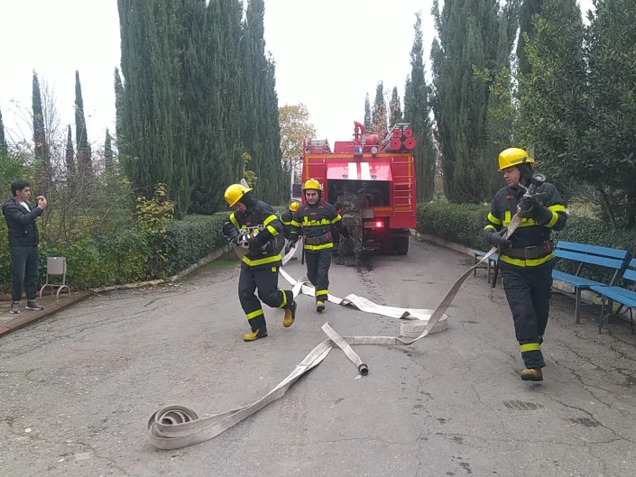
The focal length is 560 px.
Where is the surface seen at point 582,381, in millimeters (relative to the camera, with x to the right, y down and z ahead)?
(2334, 1266, 4821)

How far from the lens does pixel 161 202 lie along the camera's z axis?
12687mm

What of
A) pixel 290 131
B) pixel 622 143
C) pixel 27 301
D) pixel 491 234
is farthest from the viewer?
pixel 290 131

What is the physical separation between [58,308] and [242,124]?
584 inches

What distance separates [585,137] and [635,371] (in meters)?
3.32

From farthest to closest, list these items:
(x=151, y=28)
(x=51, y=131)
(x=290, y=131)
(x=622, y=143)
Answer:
(x=290, y=131) → (x=151, y=28) → (x=51, y=131) → (x=622, y=143)

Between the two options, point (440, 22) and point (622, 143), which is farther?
point (440, 22)

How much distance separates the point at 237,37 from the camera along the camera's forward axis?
20772mm

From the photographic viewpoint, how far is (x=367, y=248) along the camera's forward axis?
15.7m

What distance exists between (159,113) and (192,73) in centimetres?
327

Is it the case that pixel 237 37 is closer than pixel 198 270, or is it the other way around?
pixel 198 270

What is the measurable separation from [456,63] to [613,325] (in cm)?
1317

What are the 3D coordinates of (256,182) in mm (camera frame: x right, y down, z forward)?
(-2634, -2416, 24184)

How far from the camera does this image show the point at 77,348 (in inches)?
253

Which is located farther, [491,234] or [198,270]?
[198,270]

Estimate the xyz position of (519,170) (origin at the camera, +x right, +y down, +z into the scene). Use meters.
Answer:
(1.84, -0.62, 5.03)

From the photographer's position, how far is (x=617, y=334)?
21.1ft

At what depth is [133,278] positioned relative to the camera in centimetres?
1061

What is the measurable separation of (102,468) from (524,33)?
9.78 meters

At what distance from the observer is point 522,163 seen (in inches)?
196

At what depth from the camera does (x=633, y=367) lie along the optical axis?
5210 millimetres

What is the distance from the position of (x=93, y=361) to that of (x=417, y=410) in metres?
3.53

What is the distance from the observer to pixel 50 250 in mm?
9292
